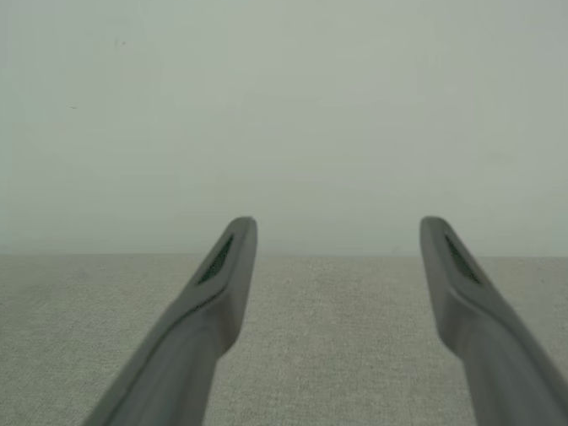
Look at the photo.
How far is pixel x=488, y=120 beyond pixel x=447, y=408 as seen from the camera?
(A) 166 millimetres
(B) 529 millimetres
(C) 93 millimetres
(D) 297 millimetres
(D)

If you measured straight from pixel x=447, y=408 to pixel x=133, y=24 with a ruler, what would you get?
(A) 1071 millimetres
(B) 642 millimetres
(B)

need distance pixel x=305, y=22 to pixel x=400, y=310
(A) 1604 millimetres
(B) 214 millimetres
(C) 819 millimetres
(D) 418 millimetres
(D)

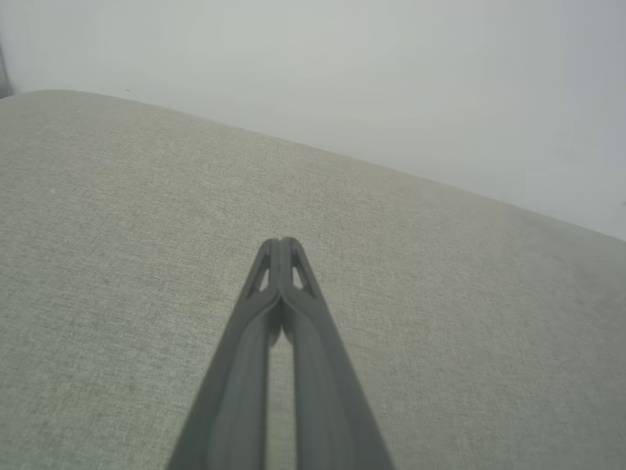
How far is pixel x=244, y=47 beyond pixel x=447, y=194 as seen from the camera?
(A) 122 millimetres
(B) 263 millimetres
(A)

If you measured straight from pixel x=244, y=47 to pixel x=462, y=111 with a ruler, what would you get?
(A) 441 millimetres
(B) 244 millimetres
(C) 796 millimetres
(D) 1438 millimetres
(A)

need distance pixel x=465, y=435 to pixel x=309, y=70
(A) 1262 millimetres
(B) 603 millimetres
(B)

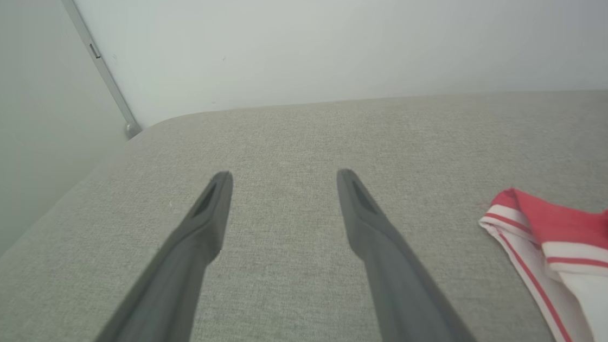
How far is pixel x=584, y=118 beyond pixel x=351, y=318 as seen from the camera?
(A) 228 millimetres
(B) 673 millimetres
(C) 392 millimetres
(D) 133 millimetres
(D)

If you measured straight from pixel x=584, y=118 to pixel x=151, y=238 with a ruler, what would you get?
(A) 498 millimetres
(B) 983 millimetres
(A)

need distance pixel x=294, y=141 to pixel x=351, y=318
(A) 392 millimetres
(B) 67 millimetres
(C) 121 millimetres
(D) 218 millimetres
(D)

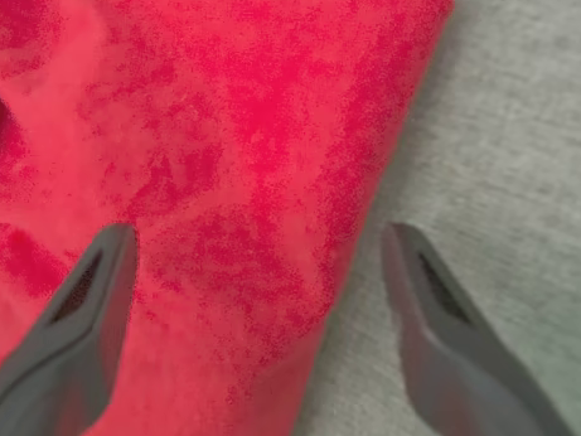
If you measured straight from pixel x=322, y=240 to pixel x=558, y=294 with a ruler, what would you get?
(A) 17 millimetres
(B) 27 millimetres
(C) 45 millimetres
(C)

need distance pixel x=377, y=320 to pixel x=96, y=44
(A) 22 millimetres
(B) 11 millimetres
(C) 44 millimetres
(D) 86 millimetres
(D)

